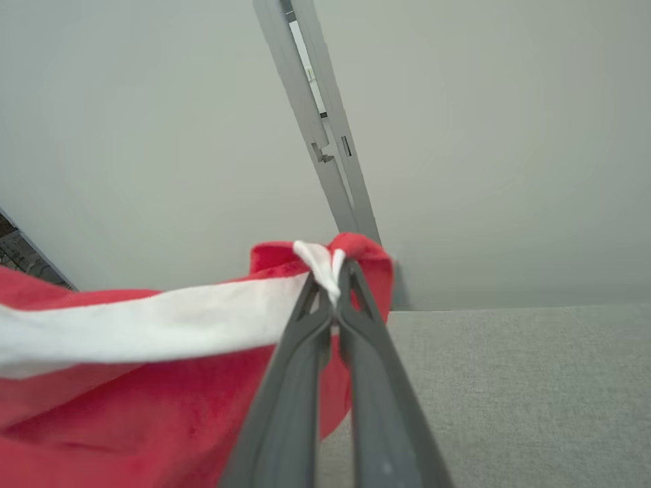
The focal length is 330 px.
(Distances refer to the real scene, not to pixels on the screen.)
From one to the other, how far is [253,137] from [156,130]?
202 mm

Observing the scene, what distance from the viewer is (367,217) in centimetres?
63.1

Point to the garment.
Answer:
(92,380)

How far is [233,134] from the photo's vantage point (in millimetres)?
593

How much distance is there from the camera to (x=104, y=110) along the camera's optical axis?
627 mm

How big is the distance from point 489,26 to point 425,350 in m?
0.404

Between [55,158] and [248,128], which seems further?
[55,158]

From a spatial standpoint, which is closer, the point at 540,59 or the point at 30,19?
the point at 540,59

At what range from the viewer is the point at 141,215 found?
0.781m

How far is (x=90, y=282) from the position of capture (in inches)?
40.01

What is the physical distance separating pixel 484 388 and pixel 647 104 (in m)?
0.430

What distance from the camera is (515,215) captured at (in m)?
0.553

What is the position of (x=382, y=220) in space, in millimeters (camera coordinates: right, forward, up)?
(105, 625, 44)

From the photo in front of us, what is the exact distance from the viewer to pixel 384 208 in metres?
0.607

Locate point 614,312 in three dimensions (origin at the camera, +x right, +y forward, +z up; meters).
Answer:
(0.288, 0.330, -0.069)

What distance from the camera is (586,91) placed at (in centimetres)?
42.7

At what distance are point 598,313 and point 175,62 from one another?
2.195ft

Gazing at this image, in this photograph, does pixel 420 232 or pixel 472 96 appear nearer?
pixel 472 96
